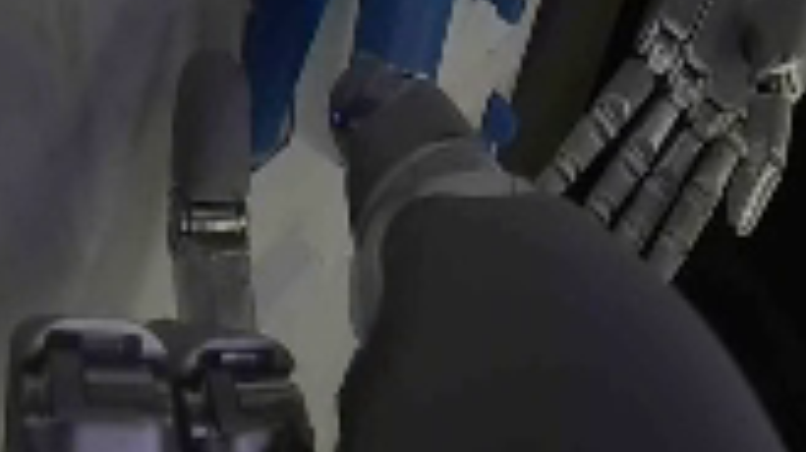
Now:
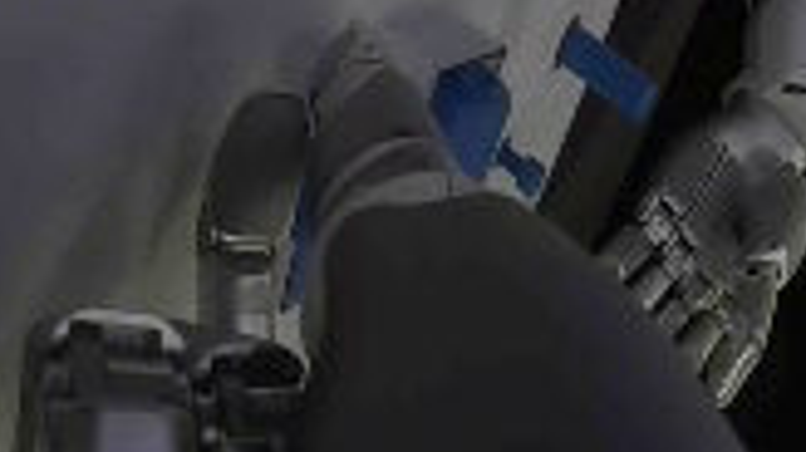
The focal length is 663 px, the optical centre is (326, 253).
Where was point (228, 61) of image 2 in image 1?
out of view
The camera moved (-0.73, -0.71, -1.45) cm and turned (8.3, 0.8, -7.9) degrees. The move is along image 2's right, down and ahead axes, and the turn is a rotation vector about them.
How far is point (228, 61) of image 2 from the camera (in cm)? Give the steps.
Same point in image 1: out of view, so can't triangulate
Estimated depth ≈ 13.3 cm
